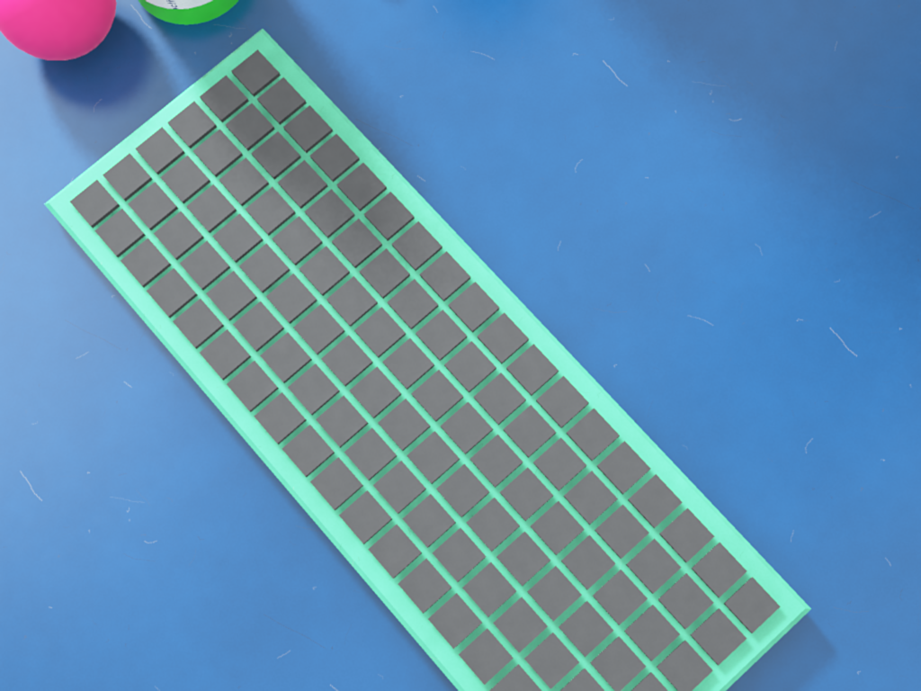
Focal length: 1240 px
- Estimate depth: the keyboard at (416, 399). I need it in mm. A rough figure will do. Return JSON.
- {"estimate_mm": 533}
- Looking at this photo, what's the depth of the spot at (663, 610)? I need it in mm. A rough figure will do. Return JSON.
- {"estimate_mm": 510}
- What's the depth of the spot at (768, 686) in this frame? I need it in mm. A rough figure will do. Return JSON.
- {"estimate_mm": 514}
- Estimate the real-world distance between the spot at (768, 686) and the keyboard at (416, 399). I need it in mm. A rough figure will do. Return JSON.
- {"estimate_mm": 189}
- Tell me how far it is between the spot at (60, 681) and the spot at (350, 384). I need it in mm. A rough figure will do. Return JSON.
- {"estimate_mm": 176}
- Kindly provide the distance between the spot at (648, 157) and the spot at (663, 610). I need it in mm. A rough figure will do. Return JSON.
- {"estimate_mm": 206}
- The spot at (459, 373) — depth? I need it in mm. A rough figure will do. Return JSON.
- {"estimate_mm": 535}
- what is distance of the spot at (60, 681) to the camera
I need it in mm. A rough figure will do. Return JSON.
- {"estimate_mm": 527}
